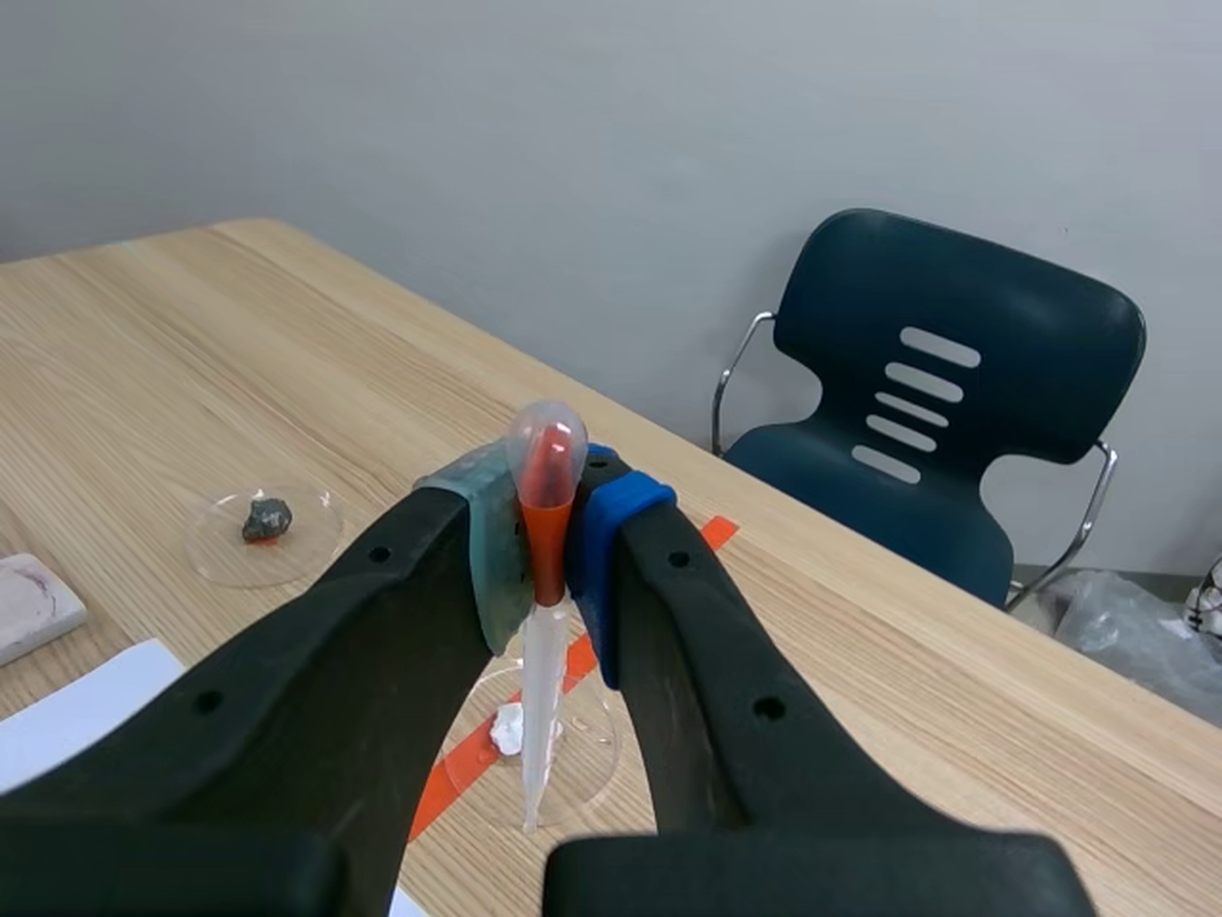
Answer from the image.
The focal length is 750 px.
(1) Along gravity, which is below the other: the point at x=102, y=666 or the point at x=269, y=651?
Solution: the point at x=102, y=666
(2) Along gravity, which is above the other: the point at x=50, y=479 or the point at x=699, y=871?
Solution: the point at x=699, y=871
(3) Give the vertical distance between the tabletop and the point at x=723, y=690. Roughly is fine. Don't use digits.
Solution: thirty centimetres
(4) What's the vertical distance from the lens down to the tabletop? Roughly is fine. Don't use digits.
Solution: thirty-five centimetres
